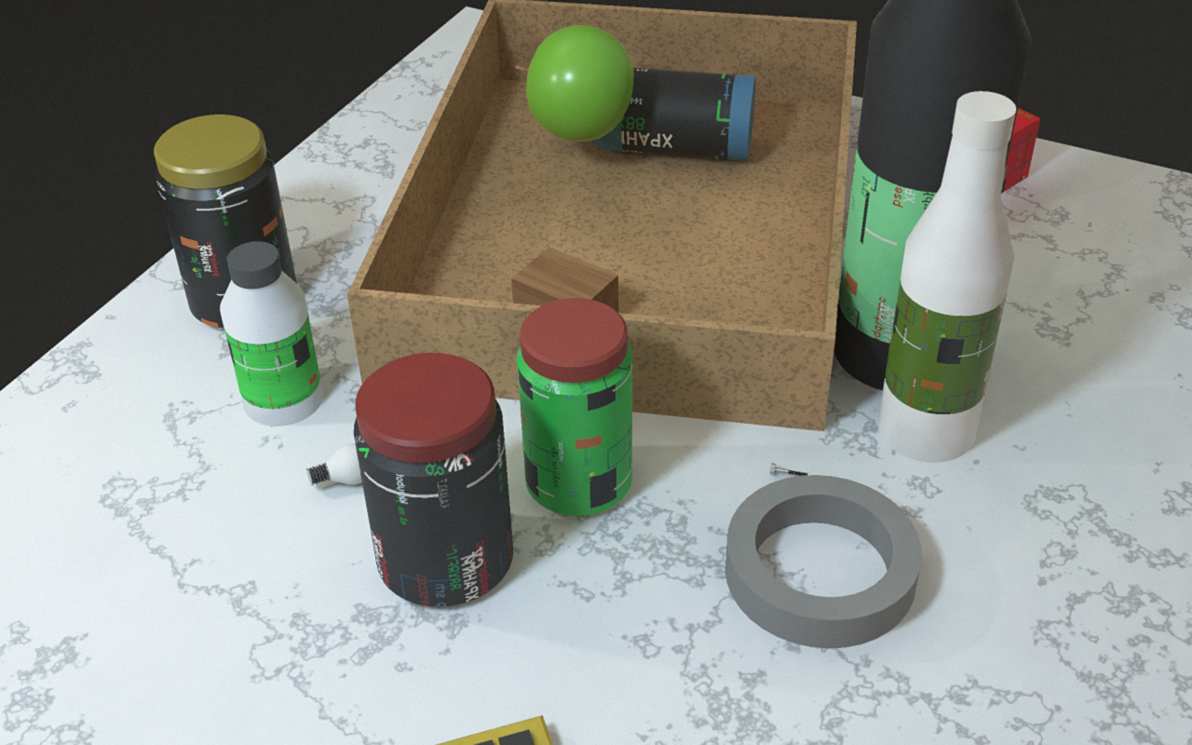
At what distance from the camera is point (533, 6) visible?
117.8cm

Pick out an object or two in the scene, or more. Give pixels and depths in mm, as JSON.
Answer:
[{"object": "bottle", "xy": [952, 293], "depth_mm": 792}]

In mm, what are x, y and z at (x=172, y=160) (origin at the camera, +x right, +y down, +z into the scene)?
(-267, -133, 905)

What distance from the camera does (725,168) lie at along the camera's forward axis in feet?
3.674

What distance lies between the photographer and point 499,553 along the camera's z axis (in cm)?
79.0

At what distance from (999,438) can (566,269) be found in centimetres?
29.9

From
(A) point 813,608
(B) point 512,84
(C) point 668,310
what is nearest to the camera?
(A) point 813,608

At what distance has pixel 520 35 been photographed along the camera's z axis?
1198 mm

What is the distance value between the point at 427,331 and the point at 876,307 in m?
0.280

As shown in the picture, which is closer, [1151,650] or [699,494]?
[1151,650]

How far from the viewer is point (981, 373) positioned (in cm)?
83.8

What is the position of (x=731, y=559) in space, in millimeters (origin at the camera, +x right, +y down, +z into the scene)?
(74, 103, 789)

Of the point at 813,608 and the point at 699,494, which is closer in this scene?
the point at 813,608

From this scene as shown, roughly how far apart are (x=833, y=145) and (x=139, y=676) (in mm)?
667

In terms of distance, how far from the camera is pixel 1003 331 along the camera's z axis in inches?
38.19

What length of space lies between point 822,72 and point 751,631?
55.9 cm

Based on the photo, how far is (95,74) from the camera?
273.7cm

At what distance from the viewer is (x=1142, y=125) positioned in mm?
2539
